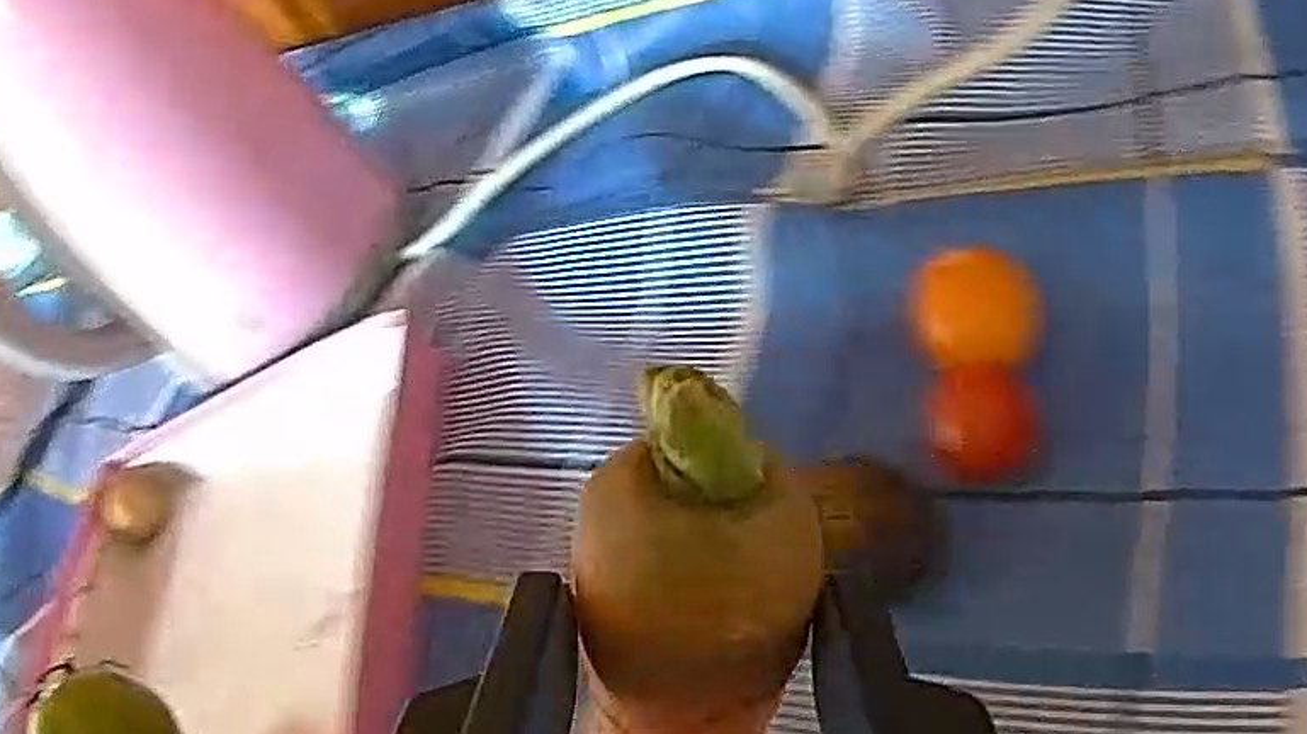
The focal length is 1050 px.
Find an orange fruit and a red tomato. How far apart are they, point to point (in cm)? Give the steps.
Orange fruit: pixel (973, 296), depth ≈ 27.3 cm
Red tomato: pixel (973, 412), depth ≈ 25.5 cm
Difference in the image plane ≈ 3.0 cm
Depth difference = 27.3 - 25.5 = 1.8 cm
Straight-line distance = sqrt(difference in the image plane^2 + depth difference^2) = sqrt(3.0^2 + 1.8^2) = 3.5 cm
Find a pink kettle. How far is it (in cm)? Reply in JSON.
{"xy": [104, 89], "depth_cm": 35.7}
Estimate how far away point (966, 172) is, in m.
0.340
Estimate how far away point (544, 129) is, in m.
0.483
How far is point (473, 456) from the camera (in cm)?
35.0
